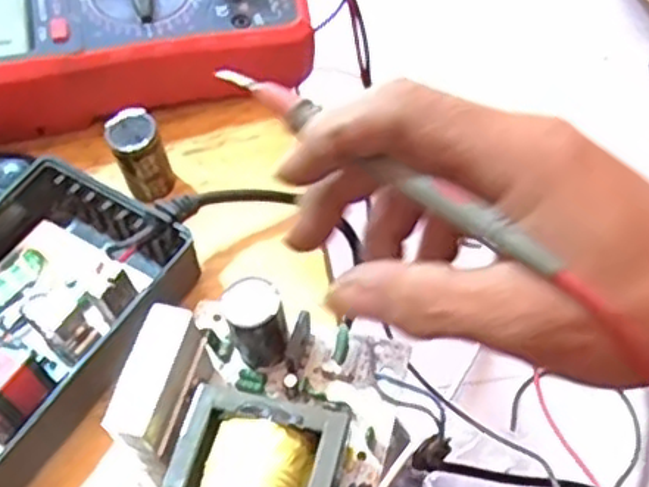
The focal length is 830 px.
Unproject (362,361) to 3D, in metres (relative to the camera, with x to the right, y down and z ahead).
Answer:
(0.015, 0.046, 0.324)

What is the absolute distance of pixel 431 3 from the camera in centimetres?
142.9

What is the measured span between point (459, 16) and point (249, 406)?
4.059 feet

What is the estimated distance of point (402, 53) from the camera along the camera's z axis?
1462mm

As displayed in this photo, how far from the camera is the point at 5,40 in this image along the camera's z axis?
38.3 cm

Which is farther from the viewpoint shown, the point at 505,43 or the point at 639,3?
the point at 505,43

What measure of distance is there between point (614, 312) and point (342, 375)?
0.391 ft

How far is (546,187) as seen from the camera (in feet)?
0.79

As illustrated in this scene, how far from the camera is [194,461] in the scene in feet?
0.91

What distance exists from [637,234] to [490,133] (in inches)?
2.07

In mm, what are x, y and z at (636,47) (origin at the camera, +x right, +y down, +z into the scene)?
(440, -276, 1149)

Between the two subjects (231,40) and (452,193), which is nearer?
(452,193)

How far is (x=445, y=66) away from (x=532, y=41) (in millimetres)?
176

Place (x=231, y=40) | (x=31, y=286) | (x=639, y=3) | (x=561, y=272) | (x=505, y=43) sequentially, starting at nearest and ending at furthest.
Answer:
1. (x=561, y=272)
2. (x=31, y=286)
3. (x=231, y=40)
4. (x=639, y=3)
5. (x=505, y=43)

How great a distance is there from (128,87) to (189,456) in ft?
0.62

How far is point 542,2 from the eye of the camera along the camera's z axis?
4.306ft

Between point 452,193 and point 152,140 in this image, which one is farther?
point 152,140

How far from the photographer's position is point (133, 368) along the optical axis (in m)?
0.28

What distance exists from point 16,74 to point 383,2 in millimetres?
1171

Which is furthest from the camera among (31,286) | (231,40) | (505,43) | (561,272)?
(505,43)

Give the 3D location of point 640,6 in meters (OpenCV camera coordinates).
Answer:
(0.449, -0.337, 1.157)

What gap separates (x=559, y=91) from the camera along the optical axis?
1.25 m

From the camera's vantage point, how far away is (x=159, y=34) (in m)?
0.38
